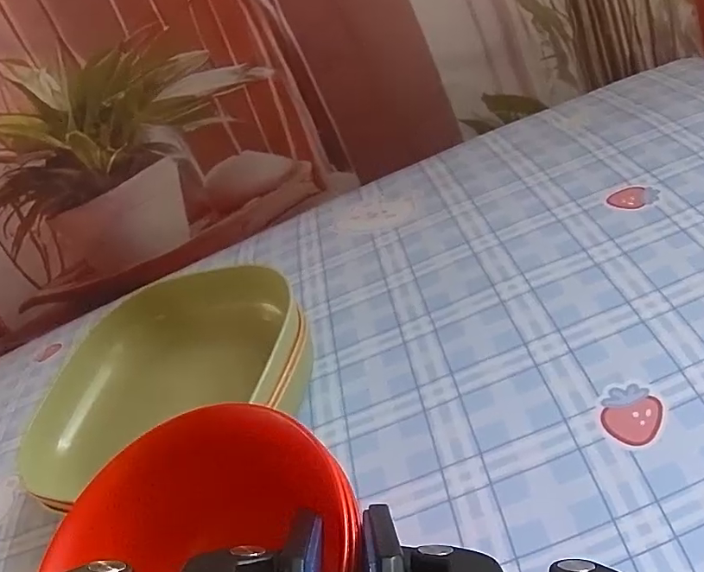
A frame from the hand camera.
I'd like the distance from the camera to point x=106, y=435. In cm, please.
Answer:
33.0 centimetres
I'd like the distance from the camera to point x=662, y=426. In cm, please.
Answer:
21.6 centimetres
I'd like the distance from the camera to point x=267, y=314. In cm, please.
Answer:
33.8 centimetres
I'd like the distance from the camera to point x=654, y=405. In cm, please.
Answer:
22.5 centimetres
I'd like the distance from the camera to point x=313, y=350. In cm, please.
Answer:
32.0 centimetres
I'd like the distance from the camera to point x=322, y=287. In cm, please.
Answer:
40.0 centimetres
